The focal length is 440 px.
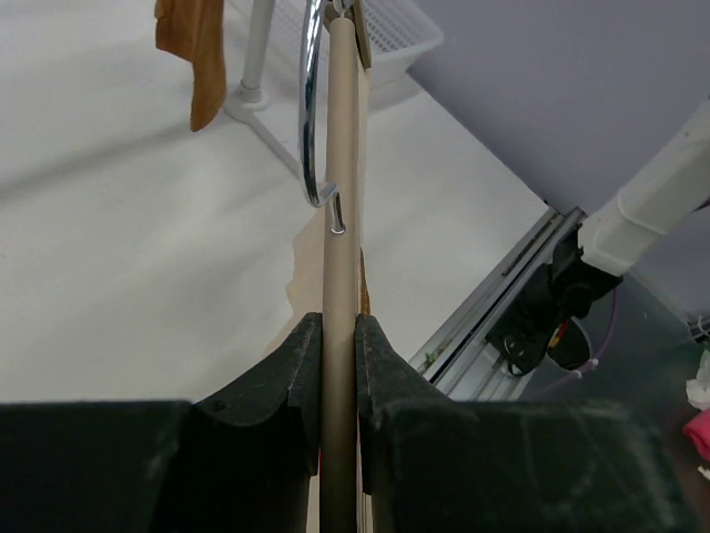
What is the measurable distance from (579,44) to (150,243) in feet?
2.26

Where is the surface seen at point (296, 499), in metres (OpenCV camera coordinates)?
(-0.012, 0.044, 0.084)

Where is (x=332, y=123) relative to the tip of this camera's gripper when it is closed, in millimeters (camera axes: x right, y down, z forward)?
(-3, -68, 2)

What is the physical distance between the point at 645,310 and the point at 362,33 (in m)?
0.74

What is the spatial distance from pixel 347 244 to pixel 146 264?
379 millimetres

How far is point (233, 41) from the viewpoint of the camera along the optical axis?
2.210 ft

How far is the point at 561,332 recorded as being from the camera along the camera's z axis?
0.62 metres

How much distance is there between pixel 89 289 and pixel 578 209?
0.79 m

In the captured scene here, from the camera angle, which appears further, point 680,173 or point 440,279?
point 440,279

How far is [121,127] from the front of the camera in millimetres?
520

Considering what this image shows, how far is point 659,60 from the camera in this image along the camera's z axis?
0.62 meters

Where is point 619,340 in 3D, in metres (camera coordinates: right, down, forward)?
(0.403, 0.104, 0.663)

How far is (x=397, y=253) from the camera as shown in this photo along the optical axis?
587 millimetres

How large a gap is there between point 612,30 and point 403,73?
34.8 centimetres

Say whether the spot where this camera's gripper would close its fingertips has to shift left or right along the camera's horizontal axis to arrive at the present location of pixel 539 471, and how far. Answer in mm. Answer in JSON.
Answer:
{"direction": "right", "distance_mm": 19}

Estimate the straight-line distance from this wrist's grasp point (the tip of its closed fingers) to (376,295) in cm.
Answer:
39.1

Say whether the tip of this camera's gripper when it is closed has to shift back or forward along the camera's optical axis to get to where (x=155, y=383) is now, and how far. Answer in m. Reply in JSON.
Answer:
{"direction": "forward", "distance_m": 0.245}

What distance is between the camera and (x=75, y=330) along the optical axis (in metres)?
0.39

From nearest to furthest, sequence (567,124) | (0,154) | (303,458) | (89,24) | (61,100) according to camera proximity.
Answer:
1. (303,458)
2. (0,154)
3. (61,100)
4. (89,24)
5. (567,124)

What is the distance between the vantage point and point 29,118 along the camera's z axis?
47.9 cm

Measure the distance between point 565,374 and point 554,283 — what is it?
0.471 feet

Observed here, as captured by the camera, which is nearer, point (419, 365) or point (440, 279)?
point (419, 365)

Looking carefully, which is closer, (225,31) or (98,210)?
(98,210)

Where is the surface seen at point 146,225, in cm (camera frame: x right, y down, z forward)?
(-22.9, -5.1, 46.9)

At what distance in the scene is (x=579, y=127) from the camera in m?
0.73

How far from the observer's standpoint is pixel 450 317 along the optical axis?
0.57 meters

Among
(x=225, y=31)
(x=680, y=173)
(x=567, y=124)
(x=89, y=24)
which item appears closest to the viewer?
(x=680, y=173)
